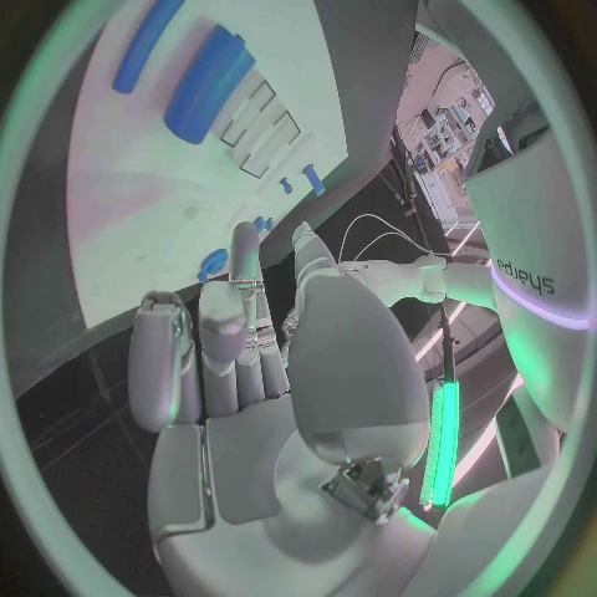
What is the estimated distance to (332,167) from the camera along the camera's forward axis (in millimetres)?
310

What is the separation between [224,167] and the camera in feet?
0.500

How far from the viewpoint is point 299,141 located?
18.6 centimetres

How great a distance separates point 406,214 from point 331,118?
64.7 cm

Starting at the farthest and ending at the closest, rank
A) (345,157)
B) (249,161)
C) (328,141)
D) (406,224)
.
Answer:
(406,224) > (345,157) > (328,141) > (249,161)

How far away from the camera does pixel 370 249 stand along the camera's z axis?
702 mm

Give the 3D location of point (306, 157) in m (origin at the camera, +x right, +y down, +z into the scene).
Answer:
(0.023, -0.176, 0.226)

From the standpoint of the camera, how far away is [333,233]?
0.720 meters

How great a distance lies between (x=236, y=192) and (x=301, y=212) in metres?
0.267

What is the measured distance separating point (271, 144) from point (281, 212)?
0.672 ft

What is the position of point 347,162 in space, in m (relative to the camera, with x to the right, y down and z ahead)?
(0.129, -0.252, 0.329)

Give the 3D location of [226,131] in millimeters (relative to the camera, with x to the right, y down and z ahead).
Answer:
(-55, -114, 110)

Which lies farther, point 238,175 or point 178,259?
point 178,259

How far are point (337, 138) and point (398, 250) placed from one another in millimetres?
643

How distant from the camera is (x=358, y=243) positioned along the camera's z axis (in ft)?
2.309

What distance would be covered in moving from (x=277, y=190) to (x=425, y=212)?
1.364 m

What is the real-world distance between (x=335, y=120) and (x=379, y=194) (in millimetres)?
603

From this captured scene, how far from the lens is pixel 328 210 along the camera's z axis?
612 mm

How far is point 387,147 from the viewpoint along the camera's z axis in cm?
38.2

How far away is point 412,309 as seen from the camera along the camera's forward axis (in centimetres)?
97.1

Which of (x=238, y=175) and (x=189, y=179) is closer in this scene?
(x=189, y=179)

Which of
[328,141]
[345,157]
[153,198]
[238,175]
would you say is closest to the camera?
[153,198]
